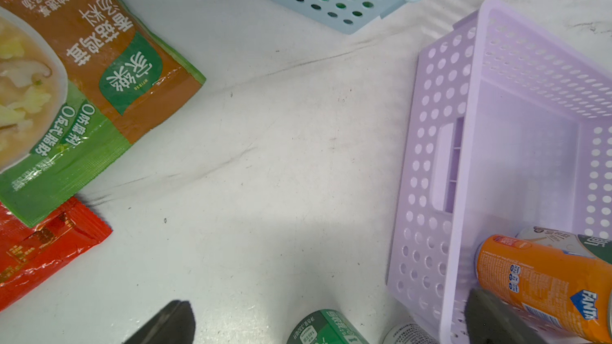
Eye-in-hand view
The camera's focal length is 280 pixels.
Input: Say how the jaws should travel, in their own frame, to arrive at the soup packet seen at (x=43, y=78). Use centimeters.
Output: 15.5 cm to the left, then 5.3 cm up, then 9.6 cm forward
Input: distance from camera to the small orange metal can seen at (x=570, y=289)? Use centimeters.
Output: 22.4 cm
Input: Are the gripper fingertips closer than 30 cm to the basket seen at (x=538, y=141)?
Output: No
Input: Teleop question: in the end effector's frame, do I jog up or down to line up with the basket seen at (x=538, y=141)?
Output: Down
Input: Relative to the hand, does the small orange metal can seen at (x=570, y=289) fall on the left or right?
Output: Right
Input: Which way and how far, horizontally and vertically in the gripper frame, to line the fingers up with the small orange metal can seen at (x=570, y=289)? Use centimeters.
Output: 20.9 cm to the right, then 10.5 cm down
